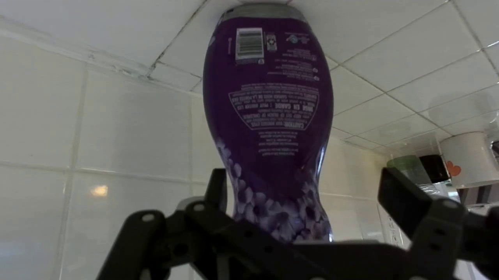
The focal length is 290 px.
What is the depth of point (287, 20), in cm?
23.3
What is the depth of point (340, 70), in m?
0.343
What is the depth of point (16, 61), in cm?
24.1
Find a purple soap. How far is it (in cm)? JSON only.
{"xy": [267, 94], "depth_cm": 20.4}
